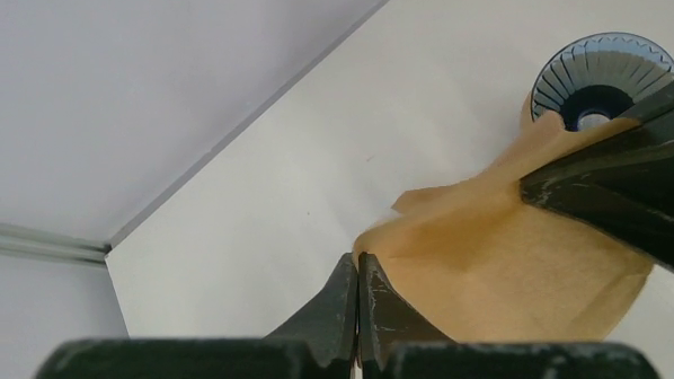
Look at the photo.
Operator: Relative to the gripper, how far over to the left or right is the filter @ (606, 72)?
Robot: Right: 19.1cm.
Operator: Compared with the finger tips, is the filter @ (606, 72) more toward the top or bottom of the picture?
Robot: Top.
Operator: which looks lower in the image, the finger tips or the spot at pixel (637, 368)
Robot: The spot at pixel (637, 368).
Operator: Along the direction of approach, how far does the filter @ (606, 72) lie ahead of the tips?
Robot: Roughly 21.8cm.
